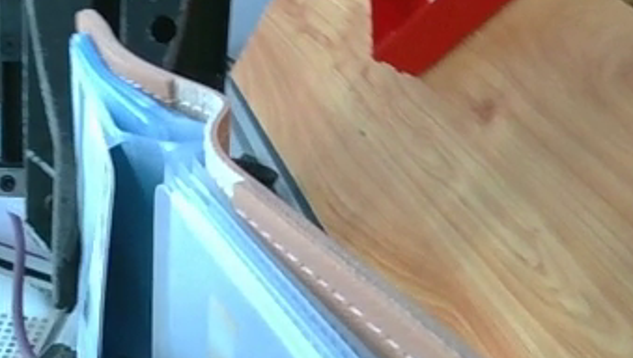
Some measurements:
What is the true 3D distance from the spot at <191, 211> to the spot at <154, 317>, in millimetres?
26 millimetres
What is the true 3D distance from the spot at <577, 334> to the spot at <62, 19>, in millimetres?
235 millimetres
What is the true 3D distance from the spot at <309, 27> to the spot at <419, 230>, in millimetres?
258 millimetres
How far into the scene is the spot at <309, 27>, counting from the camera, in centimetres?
65.1 centimetres
